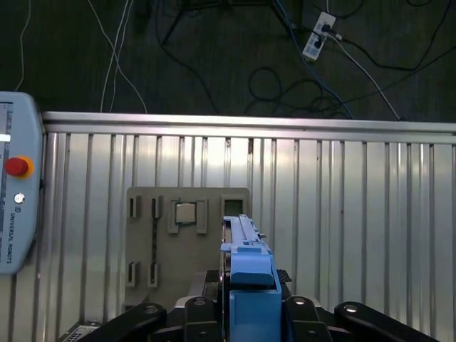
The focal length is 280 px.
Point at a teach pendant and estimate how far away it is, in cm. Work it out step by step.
Pixel: (14, 193)
Opposite edges: (21, 92), (21, 266)
Span in the image = 266 - 92 = 174 px
True span ≈ 28.2 cm
Distance from the camera = focal length · true span / span in the image = 280 · 28.2 / 174 = 45.4 cm
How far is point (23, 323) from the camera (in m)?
0.474
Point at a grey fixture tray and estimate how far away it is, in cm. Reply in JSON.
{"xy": [146, 236], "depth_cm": 47.5}
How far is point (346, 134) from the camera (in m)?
0.494
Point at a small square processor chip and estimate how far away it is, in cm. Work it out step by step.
Pixel: (186, 212)
Opposite edges: (185, 203), (185, 224)
Span in the image = 224 - 203 = 21 px
True span ≈ 3.4 cm
Distance from the camera = focal length · true span / span in the image = 280 · 3.4 / 21 = 45.3 cm
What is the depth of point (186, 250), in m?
0.473
